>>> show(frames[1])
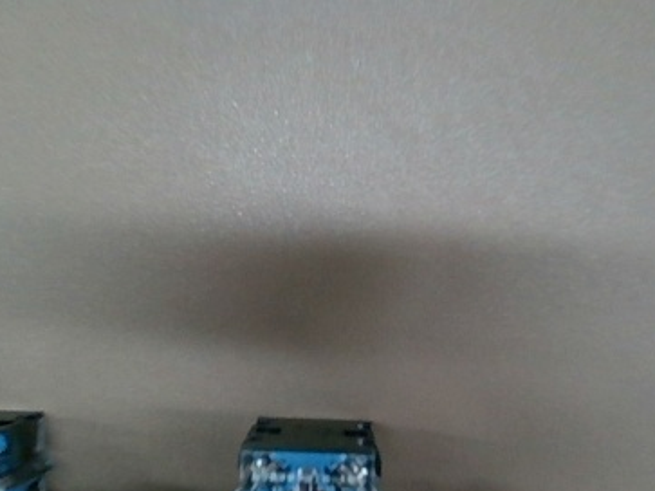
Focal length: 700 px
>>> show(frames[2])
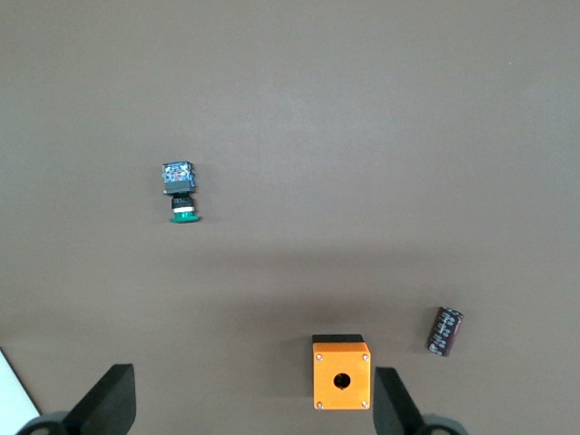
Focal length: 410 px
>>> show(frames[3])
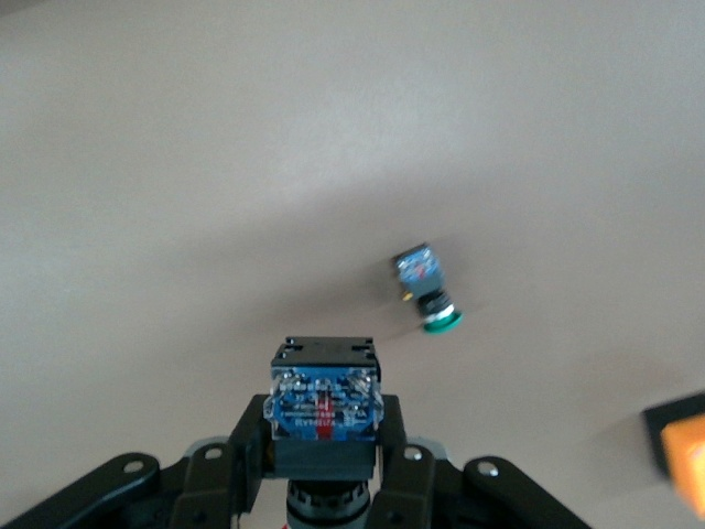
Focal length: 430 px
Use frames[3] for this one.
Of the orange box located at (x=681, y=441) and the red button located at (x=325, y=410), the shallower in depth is the red button.
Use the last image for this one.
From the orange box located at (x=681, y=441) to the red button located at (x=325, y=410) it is 42.4 centimetres.
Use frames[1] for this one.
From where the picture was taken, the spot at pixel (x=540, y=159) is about 18.5 centimetres away.
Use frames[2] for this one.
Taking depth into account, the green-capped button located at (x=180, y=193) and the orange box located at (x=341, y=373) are 31.5 centimetres apart.
